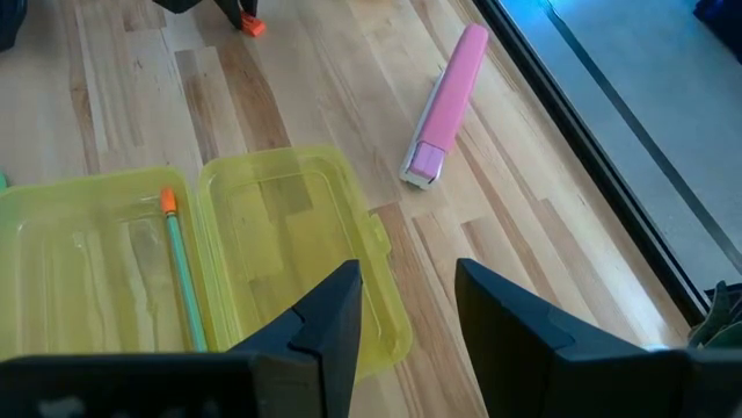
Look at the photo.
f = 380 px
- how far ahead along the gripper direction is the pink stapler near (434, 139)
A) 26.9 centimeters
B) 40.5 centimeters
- A
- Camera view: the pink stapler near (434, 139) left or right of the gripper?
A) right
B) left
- A
